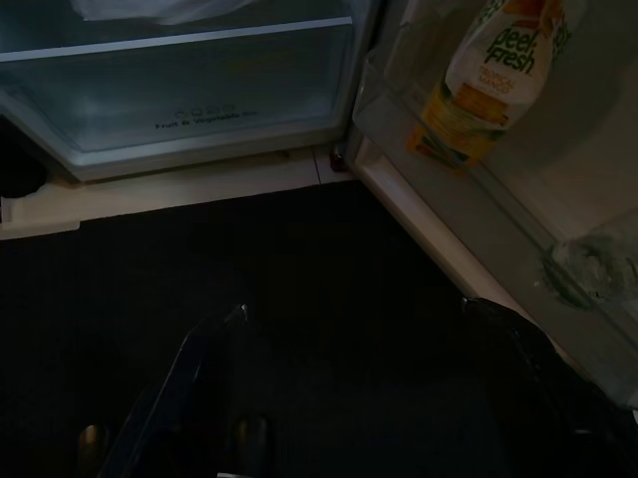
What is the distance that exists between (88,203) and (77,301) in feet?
0.556

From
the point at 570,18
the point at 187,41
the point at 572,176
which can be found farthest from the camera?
the point at 187,41

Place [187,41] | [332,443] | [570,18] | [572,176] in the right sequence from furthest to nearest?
[332,443] → [187,41] → [572,176] → [570,18]

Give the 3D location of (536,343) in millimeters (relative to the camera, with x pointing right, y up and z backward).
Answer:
(43, -21, -78)

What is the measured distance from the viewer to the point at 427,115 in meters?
0.353

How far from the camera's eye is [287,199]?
73.9 centimetres

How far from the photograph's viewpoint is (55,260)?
667mm

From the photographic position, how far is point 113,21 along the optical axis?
1.521ft

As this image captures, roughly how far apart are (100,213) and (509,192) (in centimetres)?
64.3

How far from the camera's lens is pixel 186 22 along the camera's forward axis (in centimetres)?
47.4

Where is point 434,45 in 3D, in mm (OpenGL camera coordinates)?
(111, 183, -380)

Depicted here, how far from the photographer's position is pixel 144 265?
67.9cm

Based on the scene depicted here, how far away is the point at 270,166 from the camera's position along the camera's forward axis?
2.474 ft

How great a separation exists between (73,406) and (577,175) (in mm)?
729

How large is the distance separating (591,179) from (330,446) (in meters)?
0.521

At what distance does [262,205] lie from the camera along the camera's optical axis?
2.405ft

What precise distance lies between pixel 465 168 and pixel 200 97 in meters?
0.397

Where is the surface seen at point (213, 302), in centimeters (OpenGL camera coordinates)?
(-17.5, -11.0, -67.4)

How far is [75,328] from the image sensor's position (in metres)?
0.641

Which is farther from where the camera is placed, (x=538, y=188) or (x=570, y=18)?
(x=538, y=188)

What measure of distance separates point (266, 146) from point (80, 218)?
1.131 feet

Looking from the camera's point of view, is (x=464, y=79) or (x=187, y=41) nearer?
(x=464, y=79)

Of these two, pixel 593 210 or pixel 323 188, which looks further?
pixel 323 188
